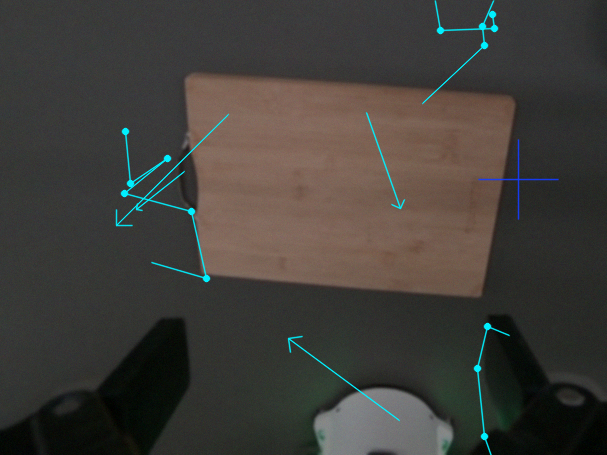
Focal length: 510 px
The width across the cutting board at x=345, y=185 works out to 32.8 cm.
